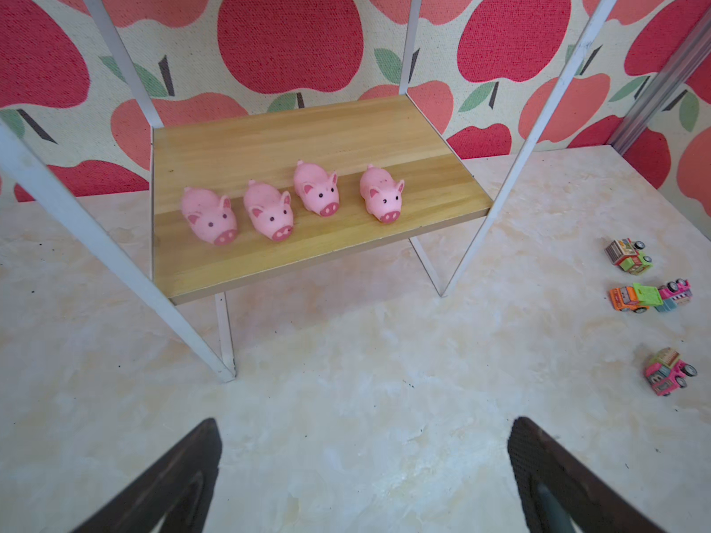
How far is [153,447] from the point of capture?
0.304 meters

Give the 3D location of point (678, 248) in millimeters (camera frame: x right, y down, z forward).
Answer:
(546, -28, 483)

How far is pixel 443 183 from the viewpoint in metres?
0.289

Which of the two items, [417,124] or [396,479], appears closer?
[396,479]

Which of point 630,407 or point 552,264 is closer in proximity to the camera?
point 630,407

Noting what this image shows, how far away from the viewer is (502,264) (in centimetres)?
44.6

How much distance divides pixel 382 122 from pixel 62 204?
290 millimetres

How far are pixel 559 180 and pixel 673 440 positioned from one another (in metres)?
0.412

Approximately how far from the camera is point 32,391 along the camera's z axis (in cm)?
32.6

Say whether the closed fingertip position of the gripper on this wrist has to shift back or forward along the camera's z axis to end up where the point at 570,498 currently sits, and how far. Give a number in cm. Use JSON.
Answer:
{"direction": "back", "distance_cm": 2.8}

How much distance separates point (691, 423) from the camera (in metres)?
0.338

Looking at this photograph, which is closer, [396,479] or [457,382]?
[396,479]

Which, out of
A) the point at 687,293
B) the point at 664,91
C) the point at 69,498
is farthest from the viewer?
the point at 664,91

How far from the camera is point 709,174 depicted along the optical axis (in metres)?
0.529

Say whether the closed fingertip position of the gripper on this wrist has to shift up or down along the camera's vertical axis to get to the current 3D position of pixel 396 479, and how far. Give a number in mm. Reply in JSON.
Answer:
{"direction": "down", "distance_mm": 148}

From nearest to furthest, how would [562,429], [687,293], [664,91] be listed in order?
[562,429] → [687,293] → [664,91]

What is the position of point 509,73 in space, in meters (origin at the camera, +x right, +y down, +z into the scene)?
(0.266, -0.310, 0.497)

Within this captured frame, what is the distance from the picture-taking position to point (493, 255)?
455mm

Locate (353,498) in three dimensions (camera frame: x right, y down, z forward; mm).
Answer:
(-2, 206, 289)

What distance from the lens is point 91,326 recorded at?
365 millimetres

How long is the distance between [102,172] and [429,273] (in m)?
0.510

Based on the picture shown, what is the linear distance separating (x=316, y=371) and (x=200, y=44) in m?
0.400

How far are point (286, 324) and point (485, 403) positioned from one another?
251 millimetres

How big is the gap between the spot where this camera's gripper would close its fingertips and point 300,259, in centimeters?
15.5

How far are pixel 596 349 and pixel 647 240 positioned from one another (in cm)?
25.5

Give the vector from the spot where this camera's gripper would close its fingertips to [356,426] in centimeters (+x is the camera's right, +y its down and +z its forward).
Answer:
(-0.2, 11.0, 22.7)

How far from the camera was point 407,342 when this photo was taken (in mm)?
374
